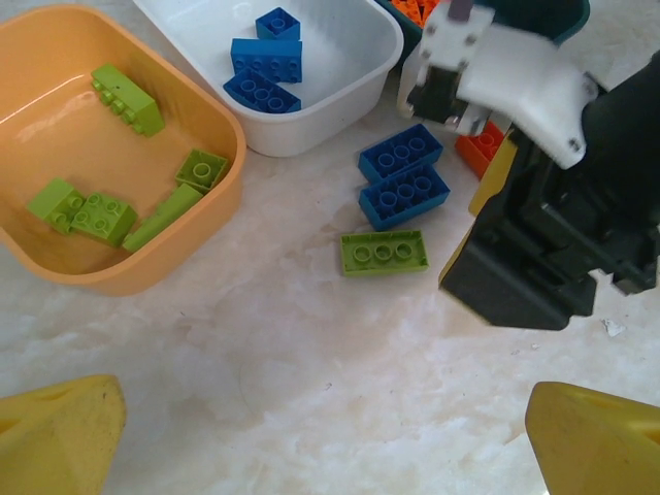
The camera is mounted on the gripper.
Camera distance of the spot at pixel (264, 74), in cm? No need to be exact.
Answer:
38 centimetres
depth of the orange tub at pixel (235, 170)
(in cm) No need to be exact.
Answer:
27 centimetres
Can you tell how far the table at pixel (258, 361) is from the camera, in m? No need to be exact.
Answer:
0.28 metres
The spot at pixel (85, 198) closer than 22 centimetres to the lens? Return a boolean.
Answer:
false
